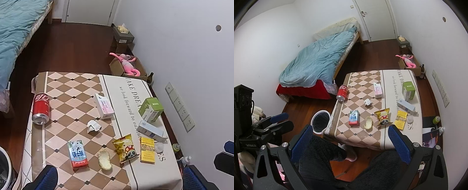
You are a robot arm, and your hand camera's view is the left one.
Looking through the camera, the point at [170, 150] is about 22.3 inches away.
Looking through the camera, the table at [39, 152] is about 16.8 inches away.
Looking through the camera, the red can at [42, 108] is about 19.0 inches away.
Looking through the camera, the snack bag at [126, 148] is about 18.5 inches away.
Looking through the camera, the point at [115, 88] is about 29.4 inches away.
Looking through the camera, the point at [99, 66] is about 64.1 inches away.
